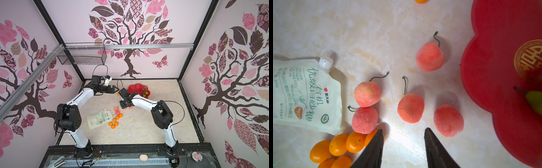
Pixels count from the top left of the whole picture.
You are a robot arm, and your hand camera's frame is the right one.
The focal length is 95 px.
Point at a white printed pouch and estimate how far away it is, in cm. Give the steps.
Location: (305, 93)
Edge pixels: (307, 59), (307, 128)
Size in the image = 128 - 59 = 69 px
Actual size ≈ 13.5 cm
Distance = focal length · actual size / size in the image = 95 · 13.5 / 69 = 18.6 cm
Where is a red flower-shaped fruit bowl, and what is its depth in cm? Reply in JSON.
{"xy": [491, 43], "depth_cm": 14.8}
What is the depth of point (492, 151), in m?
0.15
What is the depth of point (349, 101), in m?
0.19
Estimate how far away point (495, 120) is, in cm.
10.7
